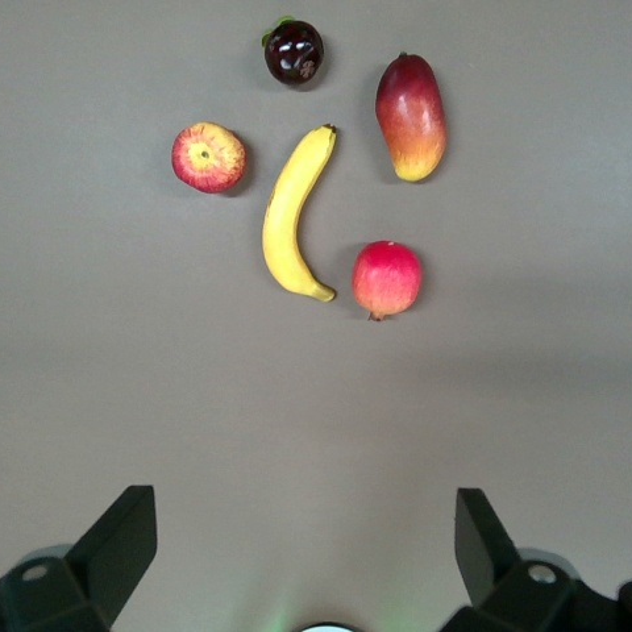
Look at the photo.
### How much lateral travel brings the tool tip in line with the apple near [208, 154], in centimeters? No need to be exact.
About 12 cm left, I think.

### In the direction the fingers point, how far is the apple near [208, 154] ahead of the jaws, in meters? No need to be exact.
Estimated 0.37 m.

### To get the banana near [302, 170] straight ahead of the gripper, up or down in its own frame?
The gripper should go up.

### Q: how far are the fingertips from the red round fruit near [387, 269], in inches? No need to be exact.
About 15 in straight-line.

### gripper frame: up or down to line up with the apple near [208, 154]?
It's up in the gripper's frame.

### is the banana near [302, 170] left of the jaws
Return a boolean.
True

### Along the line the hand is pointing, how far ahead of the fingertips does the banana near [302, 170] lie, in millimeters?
Around 394 mm to go.

